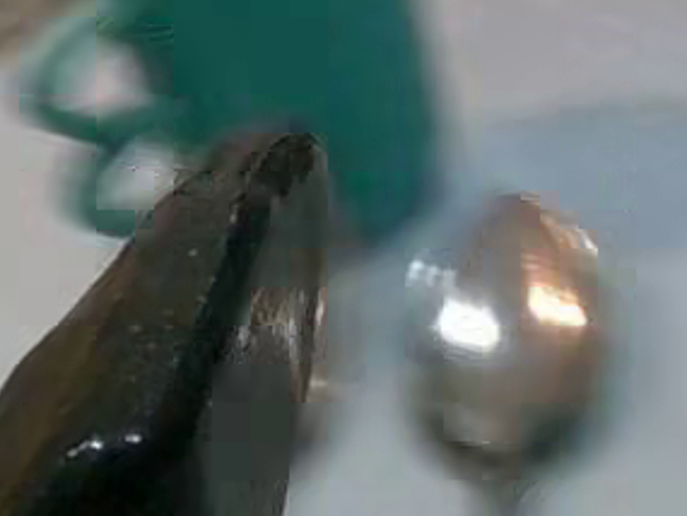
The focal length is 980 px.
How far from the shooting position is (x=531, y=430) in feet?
0.609

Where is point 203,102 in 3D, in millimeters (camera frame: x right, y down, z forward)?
(-31, -36, 227)

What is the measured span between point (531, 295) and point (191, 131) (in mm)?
90

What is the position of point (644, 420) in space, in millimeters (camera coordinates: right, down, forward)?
(57, 31, 186)

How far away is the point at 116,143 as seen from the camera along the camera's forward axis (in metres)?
0.218

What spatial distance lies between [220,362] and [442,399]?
12.8 centimetres

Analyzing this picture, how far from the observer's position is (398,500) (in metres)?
0.194

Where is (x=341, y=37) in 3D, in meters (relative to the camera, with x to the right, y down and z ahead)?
(0.000, -0.050, 0.221)

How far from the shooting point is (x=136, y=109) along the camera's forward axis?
226mm

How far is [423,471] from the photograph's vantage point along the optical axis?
0.647ft

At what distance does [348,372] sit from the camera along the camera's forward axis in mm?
226

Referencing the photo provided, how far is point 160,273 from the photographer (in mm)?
73

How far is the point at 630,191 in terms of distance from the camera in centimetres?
24.8

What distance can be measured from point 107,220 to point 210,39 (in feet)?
0.146

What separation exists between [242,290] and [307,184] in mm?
23

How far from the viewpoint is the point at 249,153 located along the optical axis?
88mm

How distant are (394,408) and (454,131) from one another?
0.383ft
